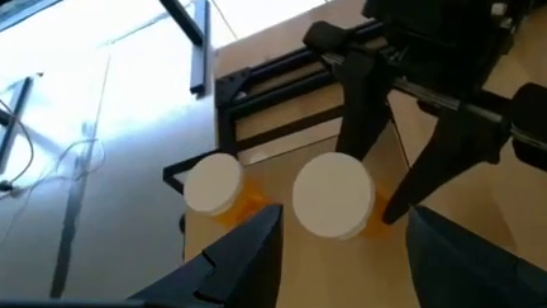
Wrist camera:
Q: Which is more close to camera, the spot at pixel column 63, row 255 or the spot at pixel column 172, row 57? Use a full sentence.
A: Out of the spot at pixel column 63, row 255 and the spot at pixel column 172, row 57, closest to the camera is the spot at pixel column 63, row 255.
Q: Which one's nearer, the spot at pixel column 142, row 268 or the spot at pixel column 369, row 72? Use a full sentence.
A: Comparing the spot at pixel column 142, row 268 with the spot at pixel column 369, row 72, the nearer to the camera is the spot at pixel column 369, row 72.
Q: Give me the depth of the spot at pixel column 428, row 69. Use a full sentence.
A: The camera is separated from the spot at pixel column 428, row 69 by 0.26 m.
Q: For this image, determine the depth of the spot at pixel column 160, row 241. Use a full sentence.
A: The range from the camera to the spot at pixel column 160, row 241 is 1.59 m.
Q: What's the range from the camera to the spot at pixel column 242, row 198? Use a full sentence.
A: The distance between the camera and the spot at pixel column 242, row 198 comes out to 0.29 m.
